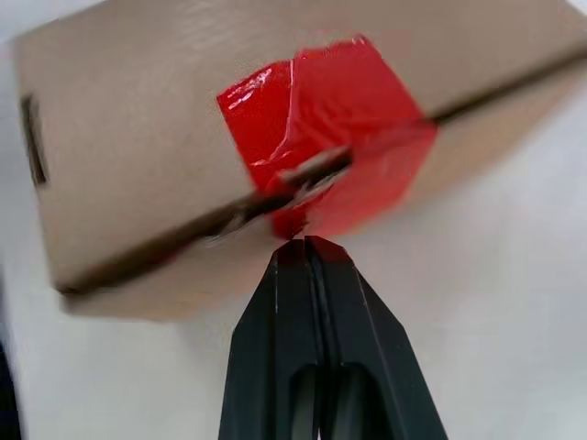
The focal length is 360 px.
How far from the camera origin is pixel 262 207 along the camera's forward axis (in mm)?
77

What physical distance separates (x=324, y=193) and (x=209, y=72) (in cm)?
4.0

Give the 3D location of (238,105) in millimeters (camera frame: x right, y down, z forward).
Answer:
(-11, -26, 82)

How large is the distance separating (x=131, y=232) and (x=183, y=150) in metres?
0.021

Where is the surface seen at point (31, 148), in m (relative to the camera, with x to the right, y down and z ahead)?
(-0.060, -0.017, 0.085)

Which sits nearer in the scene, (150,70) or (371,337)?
(371,337)

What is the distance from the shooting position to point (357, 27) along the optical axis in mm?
89

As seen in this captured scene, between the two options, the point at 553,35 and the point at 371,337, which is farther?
the point at 553,35

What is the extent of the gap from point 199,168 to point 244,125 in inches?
0.54

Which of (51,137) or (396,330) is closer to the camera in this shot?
(396,330)

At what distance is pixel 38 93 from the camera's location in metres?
0.087

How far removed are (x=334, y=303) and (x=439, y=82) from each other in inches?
2.24

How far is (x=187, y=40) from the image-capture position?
9.2 cm

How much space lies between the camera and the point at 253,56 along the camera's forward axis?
0.285ft

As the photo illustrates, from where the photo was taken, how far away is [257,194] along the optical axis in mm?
74

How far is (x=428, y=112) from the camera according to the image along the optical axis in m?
0.080

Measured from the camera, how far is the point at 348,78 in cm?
8.2

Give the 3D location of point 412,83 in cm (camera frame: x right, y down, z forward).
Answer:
(2.9, -3.1, 8.3)

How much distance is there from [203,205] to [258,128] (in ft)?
0.068

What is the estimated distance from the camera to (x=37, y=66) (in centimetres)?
9.0
